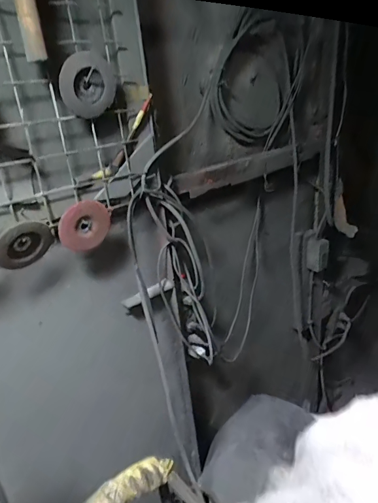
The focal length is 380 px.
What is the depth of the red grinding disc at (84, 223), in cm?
65.8
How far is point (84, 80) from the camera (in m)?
0.592
